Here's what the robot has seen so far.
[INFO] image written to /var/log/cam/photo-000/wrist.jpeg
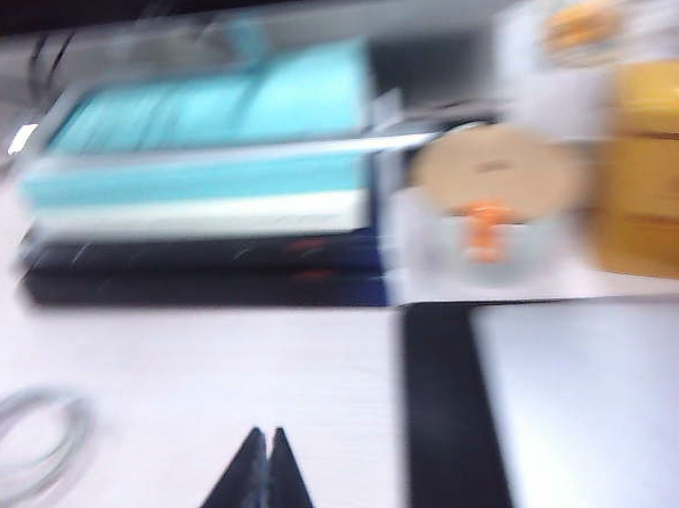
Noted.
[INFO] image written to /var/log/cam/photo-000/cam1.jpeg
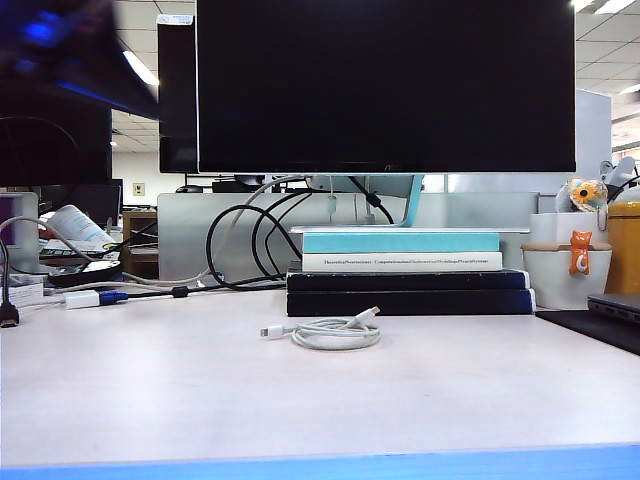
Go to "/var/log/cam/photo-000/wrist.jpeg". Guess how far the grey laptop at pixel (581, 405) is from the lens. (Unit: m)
0.277
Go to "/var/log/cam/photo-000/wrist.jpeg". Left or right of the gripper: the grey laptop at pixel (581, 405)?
right
